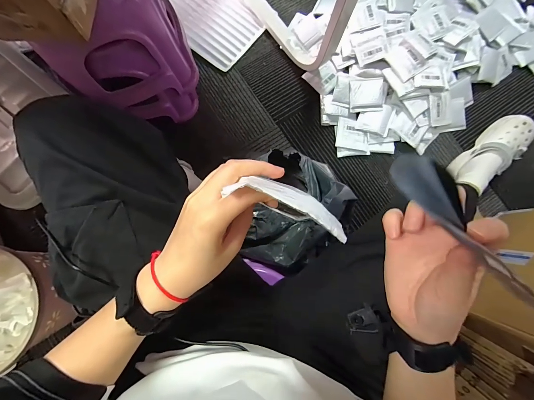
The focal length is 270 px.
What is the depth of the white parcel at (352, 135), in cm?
88.9
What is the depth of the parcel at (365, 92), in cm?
88.0
